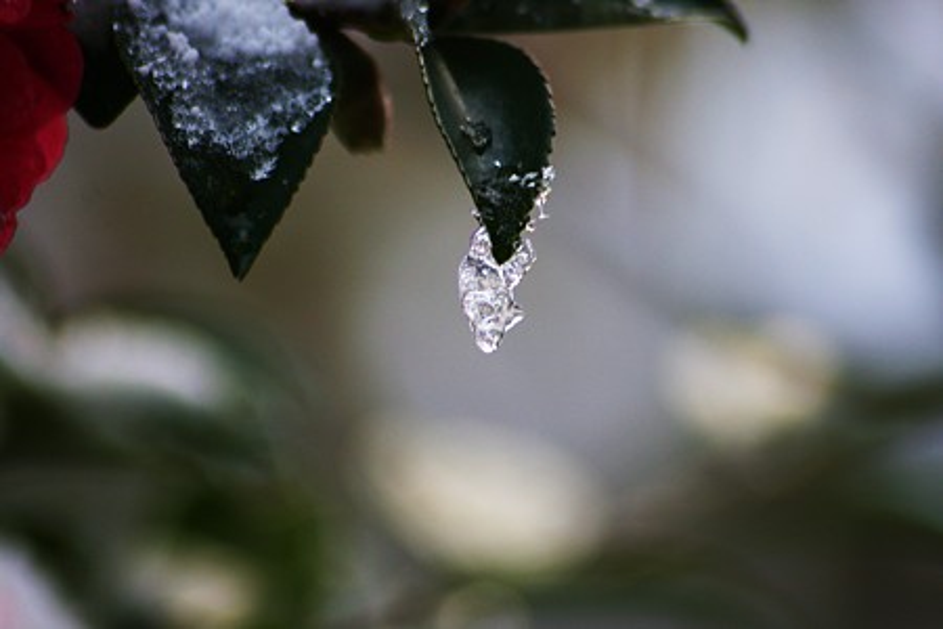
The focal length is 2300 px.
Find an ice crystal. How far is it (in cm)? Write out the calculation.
Pixel: (491, 290)
Endpoints: (487, 231), (487, 353)
Span in pixels = 353 − 231 = 122 px
Physical span ≈ 2.6 cm
Distance from the camera = focal length × physical span ÷ span in pixels = 2300 × 2.6 ÷ 122 = 49.0 cm
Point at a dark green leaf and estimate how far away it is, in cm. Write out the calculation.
Pixel: (493, 128)
Endpoints: (468, 38), (516, 248)
Span in pixels = √((516 − 468)² + (248 − 38)²) = 215 px
Physical span ≈ 4.4 cm
Distance from the camera = focal length × physical span ÷ span in pixels = 2300 × 4.4 ÷ 215 = 47.1 cm
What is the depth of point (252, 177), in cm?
46.6
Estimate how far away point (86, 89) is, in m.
0.49
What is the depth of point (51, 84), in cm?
48.3
